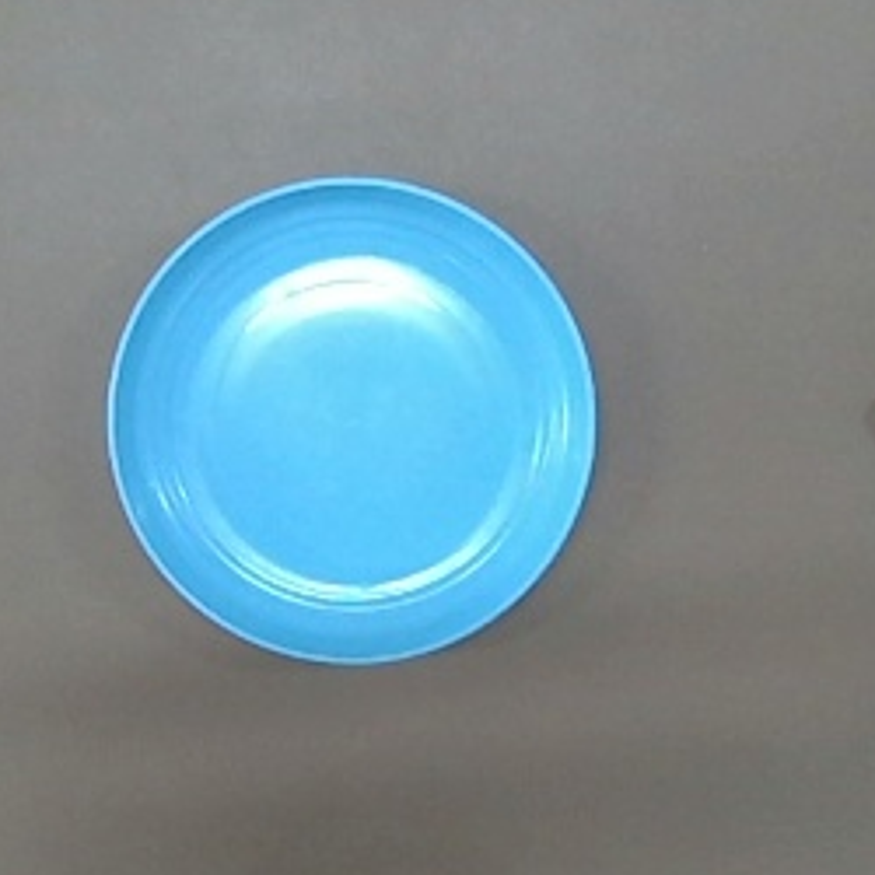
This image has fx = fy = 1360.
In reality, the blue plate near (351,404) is 19.6 centimetres wide.
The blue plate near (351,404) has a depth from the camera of 56.6 centimetres.
